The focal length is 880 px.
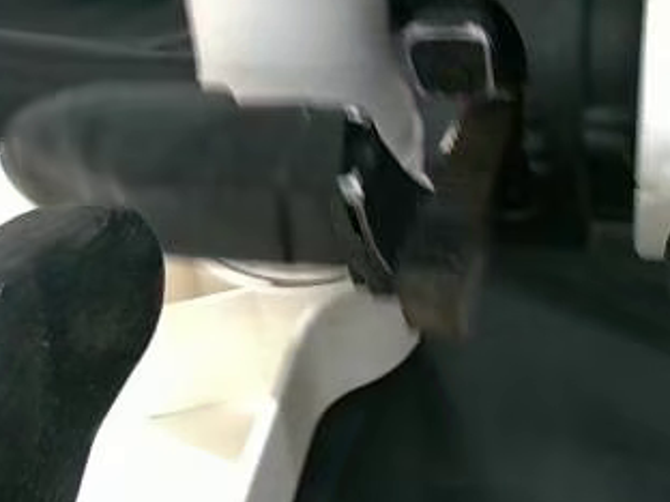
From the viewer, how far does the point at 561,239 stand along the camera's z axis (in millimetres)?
123

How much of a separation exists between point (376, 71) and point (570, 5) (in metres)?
0.030

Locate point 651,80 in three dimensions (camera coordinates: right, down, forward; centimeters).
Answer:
(3.5, -1.9, 9.5)

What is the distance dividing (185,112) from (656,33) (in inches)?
2.23

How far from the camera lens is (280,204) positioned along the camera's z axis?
0.105 metres

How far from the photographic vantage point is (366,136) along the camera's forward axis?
10.5 cm

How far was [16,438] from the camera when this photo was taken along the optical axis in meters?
0.067

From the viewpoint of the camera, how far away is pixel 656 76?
3.72 inches

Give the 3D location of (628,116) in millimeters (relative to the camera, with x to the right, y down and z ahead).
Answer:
(35, -16, 104)

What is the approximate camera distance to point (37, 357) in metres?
0.071

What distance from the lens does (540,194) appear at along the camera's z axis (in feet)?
0.393

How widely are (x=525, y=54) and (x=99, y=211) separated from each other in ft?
0.179

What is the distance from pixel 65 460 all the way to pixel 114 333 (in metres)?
0.013

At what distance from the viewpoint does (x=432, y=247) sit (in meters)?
0.109

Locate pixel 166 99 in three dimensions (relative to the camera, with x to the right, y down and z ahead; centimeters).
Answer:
(-2.2, -2.0, 11.1)

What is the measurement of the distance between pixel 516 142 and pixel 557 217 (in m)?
0.012

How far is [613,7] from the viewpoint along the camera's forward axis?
0.100 m
